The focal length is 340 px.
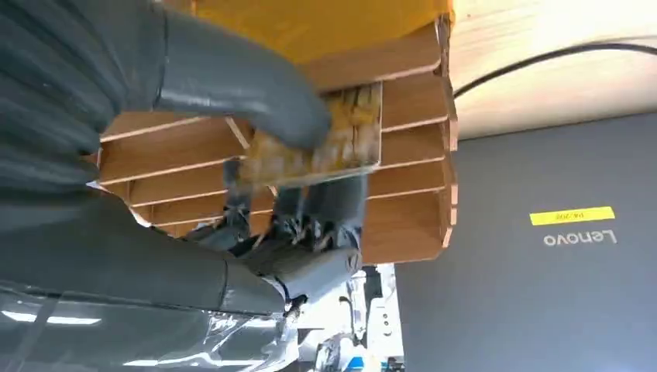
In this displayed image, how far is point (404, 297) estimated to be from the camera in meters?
0.338

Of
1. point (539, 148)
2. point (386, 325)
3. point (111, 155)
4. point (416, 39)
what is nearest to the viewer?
point (416, 39)

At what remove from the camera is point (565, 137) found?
0.363m

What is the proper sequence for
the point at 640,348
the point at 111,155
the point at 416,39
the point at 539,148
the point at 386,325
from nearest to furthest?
the point at 416,39 → the point at 111,155 → the point at 640,348 → the point at 539,148 → the point at 386,325

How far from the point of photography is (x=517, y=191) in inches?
13.89

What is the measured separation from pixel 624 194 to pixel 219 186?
1.231 feet

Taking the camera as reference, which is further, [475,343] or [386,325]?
[386,325]

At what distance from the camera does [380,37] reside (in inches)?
5.67

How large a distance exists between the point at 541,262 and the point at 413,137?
23.1 centimetres

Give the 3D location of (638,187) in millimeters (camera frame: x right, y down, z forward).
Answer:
(302, -1, 324)

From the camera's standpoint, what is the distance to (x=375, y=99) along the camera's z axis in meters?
0.141

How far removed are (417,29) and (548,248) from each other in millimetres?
283

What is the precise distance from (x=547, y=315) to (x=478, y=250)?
0.079 metres

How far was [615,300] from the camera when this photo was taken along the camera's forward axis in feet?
0.955

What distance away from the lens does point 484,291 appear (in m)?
0.321

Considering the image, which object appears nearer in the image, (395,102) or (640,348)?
(395,102)

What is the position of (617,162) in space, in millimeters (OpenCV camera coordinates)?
(295, -27, 338)

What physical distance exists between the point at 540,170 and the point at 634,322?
0.156 m

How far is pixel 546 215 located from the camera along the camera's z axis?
335 millimetres

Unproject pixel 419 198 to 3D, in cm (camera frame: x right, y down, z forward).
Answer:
(7.5, 0.9, 27.6)

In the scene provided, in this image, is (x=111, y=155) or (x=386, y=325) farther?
(x=386, y=325)

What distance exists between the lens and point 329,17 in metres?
0.151

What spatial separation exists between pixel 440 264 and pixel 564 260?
11.3 cm
